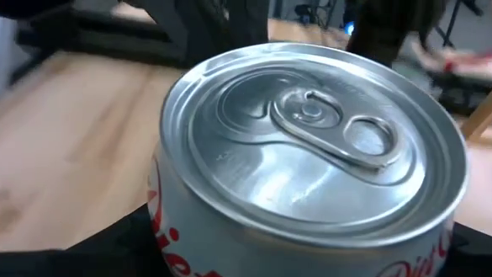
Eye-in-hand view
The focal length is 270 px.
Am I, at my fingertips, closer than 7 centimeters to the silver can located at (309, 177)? Yes.
